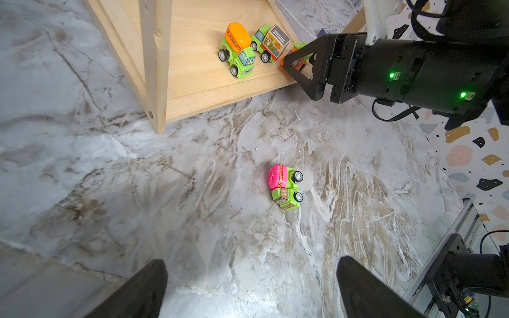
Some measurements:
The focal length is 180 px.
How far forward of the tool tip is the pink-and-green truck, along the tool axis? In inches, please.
4.5 inches.
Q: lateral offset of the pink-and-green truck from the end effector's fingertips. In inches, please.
1.6 inches to the right.
